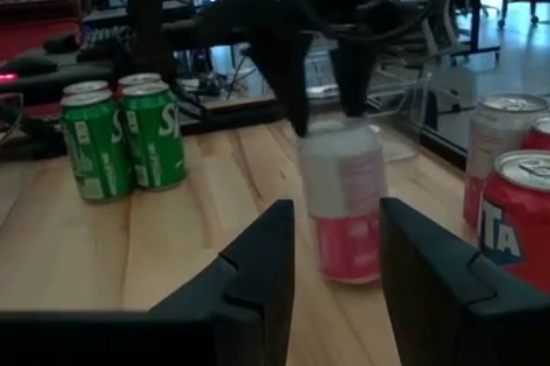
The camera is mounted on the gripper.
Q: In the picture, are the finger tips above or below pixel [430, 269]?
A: Above.
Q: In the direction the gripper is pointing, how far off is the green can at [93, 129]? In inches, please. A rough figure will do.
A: 14in.
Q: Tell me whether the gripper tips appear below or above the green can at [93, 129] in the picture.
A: Below.
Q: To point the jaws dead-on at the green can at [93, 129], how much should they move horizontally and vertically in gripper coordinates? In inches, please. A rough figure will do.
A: 9in to the left, 4in down.
